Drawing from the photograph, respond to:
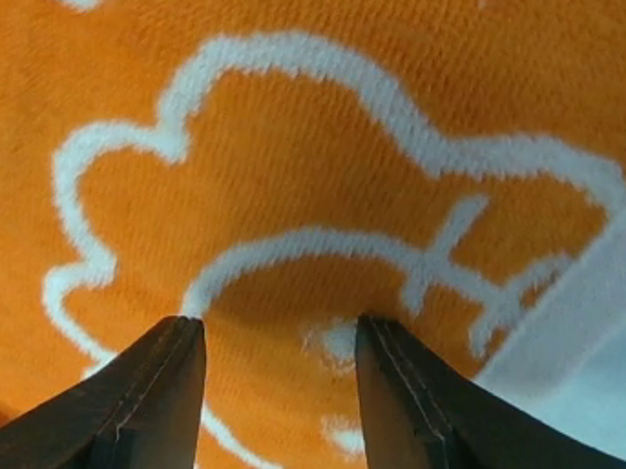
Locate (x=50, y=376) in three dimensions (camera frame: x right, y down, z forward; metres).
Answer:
(-0.073, 0.039, 0.196)

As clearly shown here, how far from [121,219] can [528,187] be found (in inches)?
3.10

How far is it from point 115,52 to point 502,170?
6.5 cm

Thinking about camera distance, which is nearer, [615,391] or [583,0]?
[583,0]

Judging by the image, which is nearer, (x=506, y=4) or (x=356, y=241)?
(x=506, y=4)

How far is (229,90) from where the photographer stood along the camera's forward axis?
116 millimetres

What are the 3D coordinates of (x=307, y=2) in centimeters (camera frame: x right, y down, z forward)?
(-0.1, -3.3, 10.3)

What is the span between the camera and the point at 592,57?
0.323 ft

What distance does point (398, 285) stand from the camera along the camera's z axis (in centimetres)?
13.7

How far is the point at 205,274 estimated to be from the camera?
0.490 ft

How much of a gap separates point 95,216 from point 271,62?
5.7 centimetres

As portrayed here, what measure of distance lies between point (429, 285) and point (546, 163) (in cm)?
3.4

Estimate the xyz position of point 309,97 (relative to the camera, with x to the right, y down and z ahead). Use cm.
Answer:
(-0.1, -2.1, 11.3)

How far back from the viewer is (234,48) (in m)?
0.111

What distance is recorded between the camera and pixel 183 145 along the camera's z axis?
12.5 cm

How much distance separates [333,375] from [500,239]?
2.20 inches

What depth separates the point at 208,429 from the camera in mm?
193

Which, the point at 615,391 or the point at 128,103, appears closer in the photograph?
the point at 128,103

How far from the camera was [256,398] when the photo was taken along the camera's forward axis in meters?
0.177

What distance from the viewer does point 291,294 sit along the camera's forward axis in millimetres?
146

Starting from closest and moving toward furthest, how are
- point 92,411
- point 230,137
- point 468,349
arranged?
point 92,411 → point 230,137 → point 468,349

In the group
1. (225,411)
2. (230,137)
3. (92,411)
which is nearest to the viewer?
(92,411)

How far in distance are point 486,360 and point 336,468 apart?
0.064m
